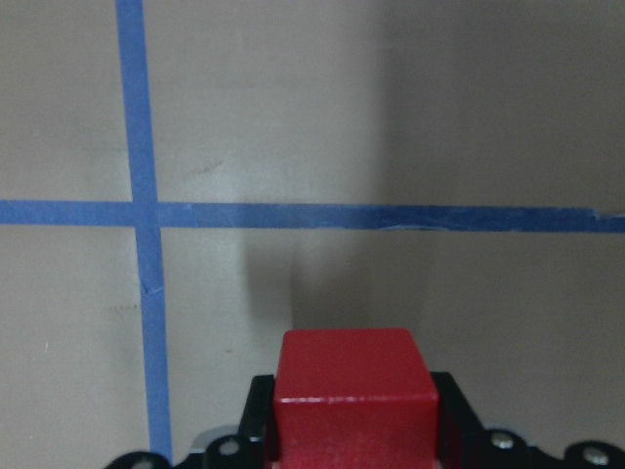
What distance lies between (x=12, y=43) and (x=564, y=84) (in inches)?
8.10

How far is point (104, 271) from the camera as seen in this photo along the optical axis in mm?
187

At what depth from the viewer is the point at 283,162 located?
0.176 m

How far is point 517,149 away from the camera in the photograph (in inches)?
6.81

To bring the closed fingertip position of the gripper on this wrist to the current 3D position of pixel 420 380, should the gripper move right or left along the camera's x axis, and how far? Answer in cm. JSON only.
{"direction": "right", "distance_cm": 2.0}

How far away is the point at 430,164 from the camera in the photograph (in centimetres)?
17.5

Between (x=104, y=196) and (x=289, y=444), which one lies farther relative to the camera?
(x=104, y=196)

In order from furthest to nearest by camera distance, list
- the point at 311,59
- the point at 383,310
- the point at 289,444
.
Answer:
the point at 383,310
the point at 311,59
the point at 289,444

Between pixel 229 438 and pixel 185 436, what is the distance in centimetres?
10.5

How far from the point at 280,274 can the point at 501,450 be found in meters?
0.105

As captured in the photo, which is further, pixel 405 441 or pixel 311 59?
pixel 311 59

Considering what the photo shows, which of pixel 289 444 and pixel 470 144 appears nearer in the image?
pixel 289 444

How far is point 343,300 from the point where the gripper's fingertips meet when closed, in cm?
4.1

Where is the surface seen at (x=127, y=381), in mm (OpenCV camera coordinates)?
(-82, 63, 198)

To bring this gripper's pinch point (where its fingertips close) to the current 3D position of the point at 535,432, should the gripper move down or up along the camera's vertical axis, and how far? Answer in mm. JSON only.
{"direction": "down", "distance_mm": 29}

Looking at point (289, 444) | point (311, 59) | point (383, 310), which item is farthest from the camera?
point (383, 310)

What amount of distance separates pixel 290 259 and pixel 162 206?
0.055m

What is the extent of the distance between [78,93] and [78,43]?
1.8 centimetres

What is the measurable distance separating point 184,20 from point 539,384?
20.5 cm

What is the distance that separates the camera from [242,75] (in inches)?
6.64

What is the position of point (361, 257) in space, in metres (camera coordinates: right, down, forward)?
(0.019, 0.009, 0.183)

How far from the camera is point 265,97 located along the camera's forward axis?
170 mm

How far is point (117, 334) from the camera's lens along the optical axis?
19.3 centimetres

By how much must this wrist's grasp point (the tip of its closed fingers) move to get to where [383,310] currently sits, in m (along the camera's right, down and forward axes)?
(0.016, -0.027, 0.028)

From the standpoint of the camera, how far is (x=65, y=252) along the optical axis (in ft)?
0.607

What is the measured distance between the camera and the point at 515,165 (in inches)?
6.86

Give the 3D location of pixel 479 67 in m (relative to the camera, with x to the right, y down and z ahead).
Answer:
(0.061, -0.062, 0.167)
